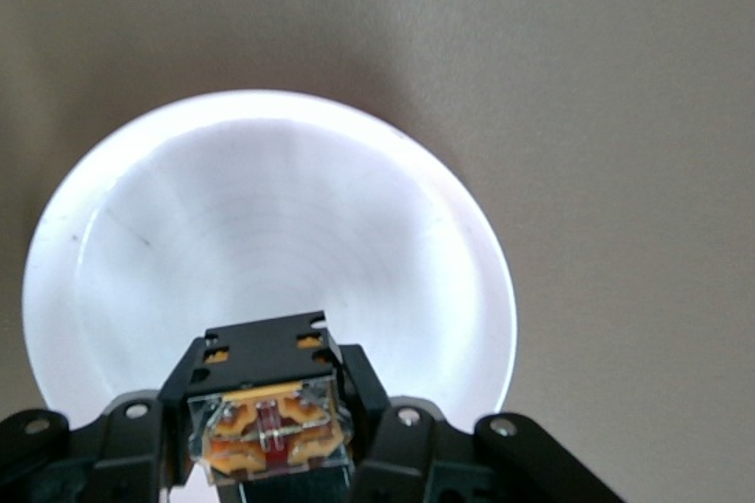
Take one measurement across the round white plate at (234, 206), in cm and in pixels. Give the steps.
Real size ≈ 17.4 cm
Edges: (28, 258), (504, 261)
Size in the image = √((504 − 28)² + (261 − 258)²) = 476 px
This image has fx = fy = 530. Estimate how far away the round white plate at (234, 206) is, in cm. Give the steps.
Depth = focal length × real size / size in the image = 530 × 17.4 / 476 = 19.4 cm
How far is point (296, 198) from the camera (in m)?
0.195
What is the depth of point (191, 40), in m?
0.190
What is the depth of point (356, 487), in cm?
8.8
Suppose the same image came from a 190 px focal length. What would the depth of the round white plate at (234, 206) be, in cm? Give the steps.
Depth = focal length × real size / size in the image = 190 × 17.4 / 476 = 6.9 cm
